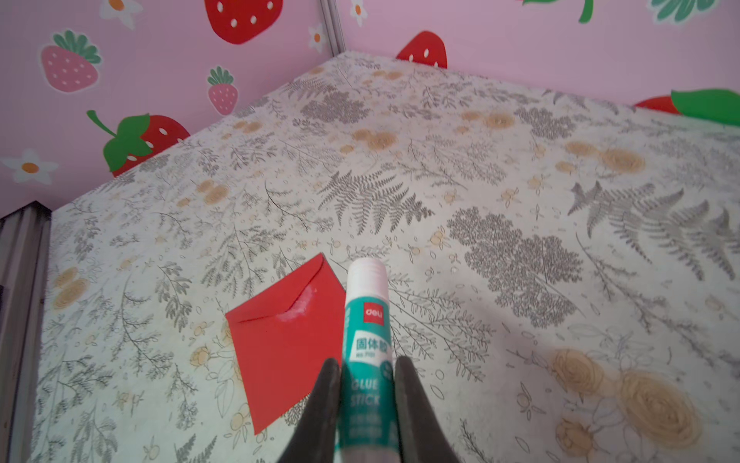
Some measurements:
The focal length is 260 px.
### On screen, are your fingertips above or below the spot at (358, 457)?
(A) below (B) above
B

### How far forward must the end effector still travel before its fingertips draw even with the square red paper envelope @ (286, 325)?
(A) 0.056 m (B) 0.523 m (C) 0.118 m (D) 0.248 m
C

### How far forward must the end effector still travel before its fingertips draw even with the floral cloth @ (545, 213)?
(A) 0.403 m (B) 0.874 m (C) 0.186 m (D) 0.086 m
C

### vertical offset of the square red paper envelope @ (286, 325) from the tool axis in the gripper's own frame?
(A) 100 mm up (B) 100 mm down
B

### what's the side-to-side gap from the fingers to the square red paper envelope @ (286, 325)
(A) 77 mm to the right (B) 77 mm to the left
B

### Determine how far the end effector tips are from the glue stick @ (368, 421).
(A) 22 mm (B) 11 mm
A

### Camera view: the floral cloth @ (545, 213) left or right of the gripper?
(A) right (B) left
A

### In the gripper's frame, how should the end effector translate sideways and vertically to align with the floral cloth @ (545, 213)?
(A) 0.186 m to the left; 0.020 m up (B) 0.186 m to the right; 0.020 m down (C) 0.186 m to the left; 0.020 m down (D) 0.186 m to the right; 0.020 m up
B

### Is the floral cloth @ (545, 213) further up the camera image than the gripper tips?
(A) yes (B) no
A

